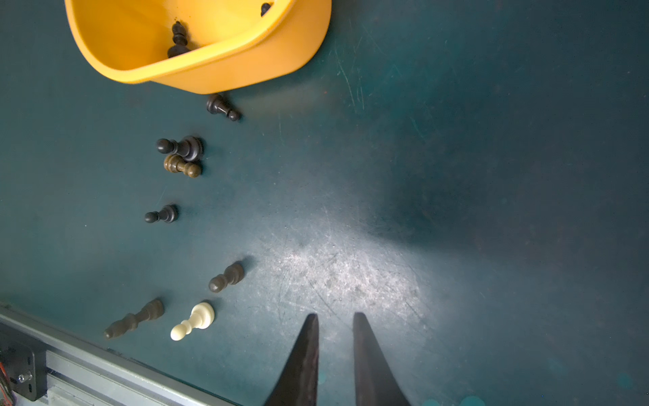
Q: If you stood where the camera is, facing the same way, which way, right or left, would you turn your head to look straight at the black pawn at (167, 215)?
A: left
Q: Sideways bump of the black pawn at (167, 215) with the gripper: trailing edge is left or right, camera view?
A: right
